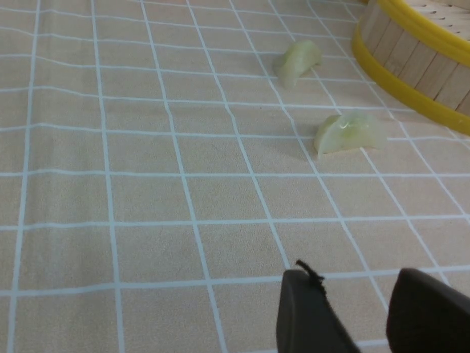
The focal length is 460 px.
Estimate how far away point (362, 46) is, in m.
0.455
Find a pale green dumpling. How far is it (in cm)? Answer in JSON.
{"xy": [303, 56], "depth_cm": 42.8}
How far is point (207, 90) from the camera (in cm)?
37.1
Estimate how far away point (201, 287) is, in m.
0.236
